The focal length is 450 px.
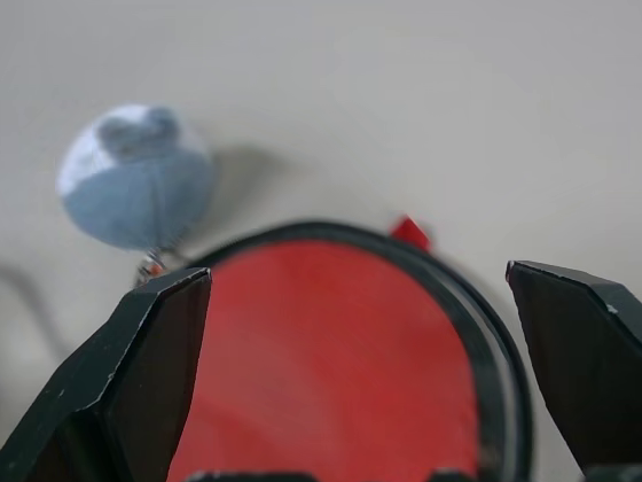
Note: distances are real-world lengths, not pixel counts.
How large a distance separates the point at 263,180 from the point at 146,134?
72 millimetres

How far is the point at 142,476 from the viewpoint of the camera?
66mm

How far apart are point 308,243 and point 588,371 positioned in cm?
17.2

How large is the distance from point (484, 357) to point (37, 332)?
0.235 meters

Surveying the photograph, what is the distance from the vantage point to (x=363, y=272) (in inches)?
8.93

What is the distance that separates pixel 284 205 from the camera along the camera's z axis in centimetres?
26.6

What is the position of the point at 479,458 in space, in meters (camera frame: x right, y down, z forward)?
(0.064, 0.087, 0.185)

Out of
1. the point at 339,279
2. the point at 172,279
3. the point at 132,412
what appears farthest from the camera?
the point at 339,279

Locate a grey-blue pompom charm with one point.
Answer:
[133,177]

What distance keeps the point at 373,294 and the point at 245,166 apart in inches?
4.73

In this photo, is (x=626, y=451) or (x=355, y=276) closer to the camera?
(x=626, y=451)

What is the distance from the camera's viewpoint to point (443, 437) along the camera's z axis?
0.190 meters

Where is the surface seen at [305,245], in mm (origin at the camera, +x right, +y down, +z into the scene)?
(-8, 2, 239)

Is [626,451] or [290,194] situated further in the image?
[290,194]

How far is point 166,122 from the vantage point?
0.844 ft

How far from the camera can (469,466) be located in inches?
7.23

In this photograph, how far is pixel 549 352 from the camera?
8.8 centimetres

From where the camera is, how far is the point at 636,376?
65 mm
